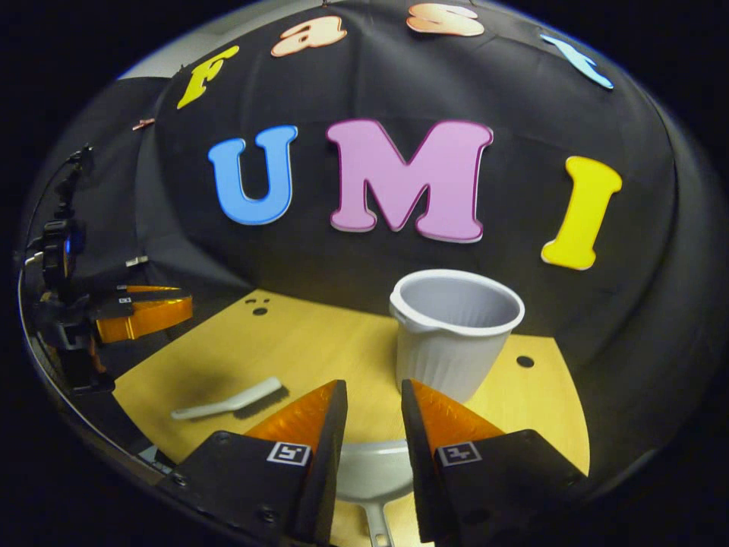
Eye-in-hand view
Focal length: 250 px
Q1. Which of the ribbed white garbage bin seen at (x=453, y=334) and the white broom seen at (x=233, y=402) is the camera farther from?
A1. The white broom is the farther one.

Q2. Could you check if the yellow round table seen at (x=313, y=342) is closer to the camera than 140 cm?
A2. yes

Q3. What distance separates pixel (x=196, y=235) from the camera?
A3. Roughly 76.8 cm.

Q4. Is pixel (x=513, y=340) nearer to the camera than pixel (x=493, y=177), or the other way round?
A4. I'd say pixel (x=493, y=177).

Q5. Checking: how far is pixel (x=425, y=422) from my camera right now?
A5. Depth: 9.4 cm.

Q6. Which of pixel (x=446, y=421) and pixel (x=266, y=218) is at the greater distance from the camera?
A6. Pixel (x=266, y=218) is the farther one.

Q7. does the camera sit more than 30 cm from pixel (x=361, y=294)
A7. yes

